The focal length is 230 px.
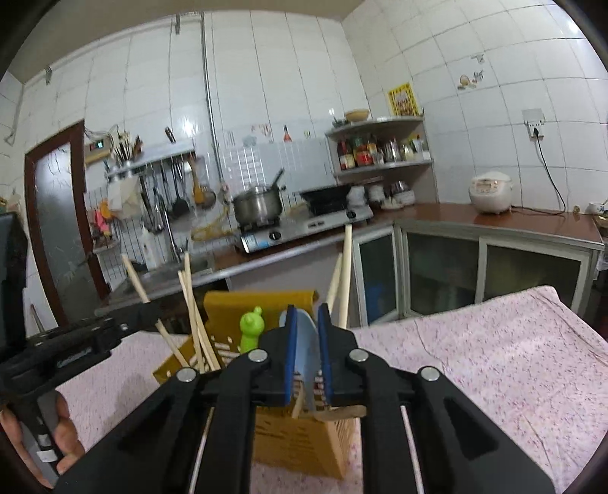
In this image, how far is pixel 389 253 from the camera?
1.261 metres

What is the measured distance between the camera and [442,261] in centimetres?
104.2

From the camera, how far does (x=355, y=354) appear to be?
0.083 meters

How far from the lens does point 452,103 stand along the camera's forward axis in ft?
3.563

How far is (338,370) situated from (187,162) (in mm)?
1441

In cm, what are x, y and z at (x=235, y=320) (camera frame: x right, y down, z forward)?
(-6.4, 6.6, 20.3)

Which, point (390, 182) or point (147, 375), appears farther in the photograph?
point (390, 182)

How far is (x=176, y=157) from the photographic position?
114.7cm

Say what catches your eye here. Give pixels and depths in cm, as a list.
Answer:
- holder [262, 304]: 18.8 cm
- pink flecked tablecloth [494, 349]: 22.5 cm

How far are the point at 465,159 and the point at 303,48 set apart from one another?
1550mm

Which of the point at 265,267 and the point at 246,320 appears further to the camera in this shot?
the point at 265,267

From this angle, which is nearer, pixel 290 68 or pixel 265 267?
pixel 265 267

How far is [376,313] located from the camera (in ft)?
4.268

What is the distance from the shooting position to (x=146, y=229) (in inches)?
45.52

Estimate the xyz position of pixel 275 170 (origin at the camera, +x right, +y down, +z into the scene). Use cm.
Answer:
(-19.7, -53.2, 150.1)

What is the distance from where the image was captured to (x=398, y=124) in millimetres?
1446

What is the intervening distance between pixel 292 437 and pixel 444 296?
122.0 cm

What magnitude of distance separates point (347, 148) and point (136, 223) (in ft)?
5.013
